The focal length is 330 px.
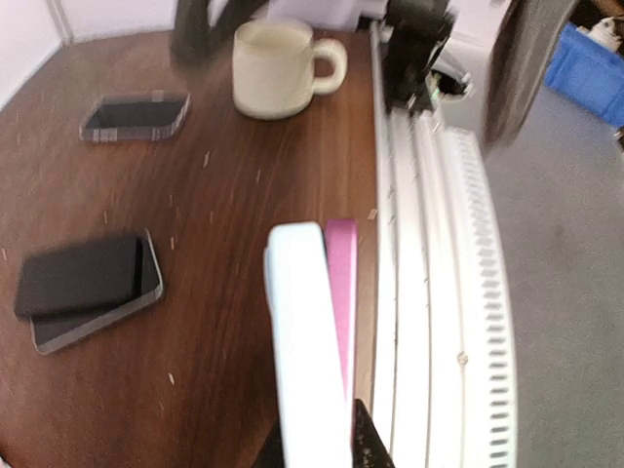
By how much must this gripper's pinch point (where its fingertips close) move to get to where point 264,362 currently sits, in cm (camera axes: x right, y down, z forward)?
(-4.4, 3.7, 14.5)

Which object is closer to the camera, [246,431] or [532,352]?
[246,431]

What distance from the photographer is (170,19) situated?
1.803 ft

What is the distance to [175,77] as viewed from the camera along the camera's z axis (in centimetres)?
40.9

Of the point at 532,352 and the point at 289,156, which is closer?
the point at 532,352

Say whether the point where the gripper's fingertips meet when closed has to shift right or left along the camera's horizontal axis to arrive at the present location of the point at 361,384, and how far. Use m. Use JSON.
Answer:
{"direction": "right", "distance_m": 0.030}

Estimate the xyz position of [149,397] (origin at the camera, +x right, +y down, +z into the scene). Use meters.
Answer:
(-0.134, 0.120, 0.215)

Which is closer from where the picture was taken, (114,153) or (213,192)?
(213,192)

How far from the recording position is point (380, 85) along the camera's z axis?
0.419 metres

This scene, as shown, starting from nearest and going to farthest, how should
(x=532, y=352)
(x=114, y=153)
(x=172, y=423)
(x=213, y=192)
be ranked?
(x=172, y=423)
(x=532, y=352)
(x=213, y=192)
(x=114, y=153)

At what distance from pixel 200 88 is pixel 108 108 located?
13.4 centimetres

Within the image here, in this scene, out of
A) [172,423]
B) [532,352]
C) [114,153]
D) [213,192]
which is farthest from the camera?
[114,153]

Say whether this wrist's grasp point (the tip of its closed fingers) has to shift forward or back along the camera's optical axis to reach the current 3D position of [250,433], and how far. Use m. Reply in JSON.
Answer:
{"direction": "forward", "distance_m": 0.117}

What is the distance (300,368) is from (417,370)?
0.710 feet

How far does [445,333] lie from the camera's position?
25.5 cm

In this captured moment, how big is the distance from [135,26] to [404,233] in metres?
0.743

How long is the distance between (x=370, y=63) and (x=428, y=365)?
1.400ft

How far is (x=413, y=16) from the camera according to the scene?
0.316 m

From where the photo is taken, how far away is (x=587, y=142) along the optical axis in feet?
1.372

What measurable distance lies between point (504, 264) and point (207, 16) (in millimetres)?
315

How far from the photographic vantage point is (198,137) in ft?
1.138

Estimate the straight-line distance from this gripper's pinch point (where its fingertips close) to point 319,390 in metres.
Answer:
0.049

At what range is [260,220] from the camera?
0.978 ft

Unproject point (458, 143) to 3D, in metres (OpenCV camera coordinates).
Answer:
(0.170, -0.124, 0.369)

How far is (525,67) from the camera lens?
62mm

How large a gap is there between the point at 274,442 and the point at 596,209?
1.611 feet

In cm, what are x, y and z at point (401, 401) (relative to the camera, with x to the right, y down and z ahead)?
(6.2, 12.0, 22.8)
